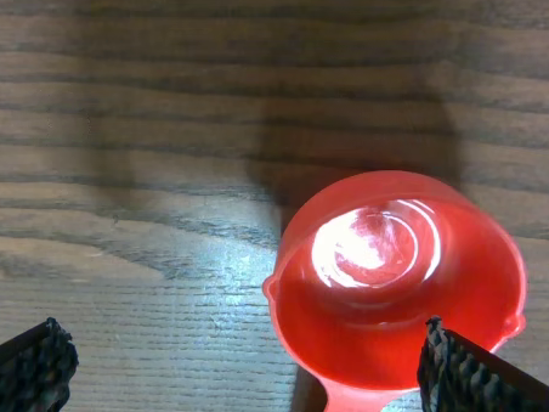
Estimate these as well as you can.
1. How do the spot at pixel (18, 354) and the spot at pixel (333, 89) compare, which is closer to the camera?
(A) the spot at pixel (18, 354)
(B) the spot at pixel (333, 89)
(A)
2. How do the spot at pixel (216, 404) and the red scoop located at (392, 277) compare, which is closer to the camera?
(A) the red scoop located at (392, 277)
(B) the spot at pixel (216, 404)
(A)
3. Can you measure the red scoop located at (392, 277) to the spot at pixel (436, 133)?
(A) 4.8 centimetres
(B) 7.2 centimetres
(A)
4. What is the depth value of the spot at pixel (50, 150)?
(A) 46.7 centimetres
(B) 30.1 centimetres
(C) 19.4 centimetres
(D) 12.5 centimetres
(D)
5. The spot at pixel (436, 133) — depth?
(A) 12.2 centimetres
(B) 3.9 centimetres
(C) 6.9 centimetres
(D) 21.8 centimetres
(A)
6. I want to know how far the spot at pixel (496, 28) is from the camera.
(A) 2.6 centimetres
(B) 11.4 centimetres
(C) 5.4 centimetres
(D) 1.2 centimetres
(B)
